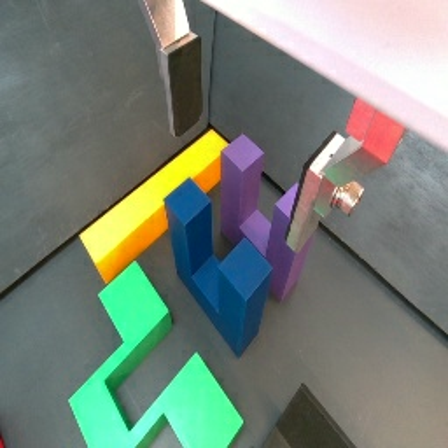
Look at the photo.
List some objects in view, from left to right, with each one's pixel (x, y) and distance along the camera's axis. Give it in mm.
yellow rectangular block: [125, 231], 302 mm
green puzzle block: [195, 405], 229 mm
blue U-shaped block: [231, 291], 209 mm
purple U-shaped block: [242, 160], 264 mm

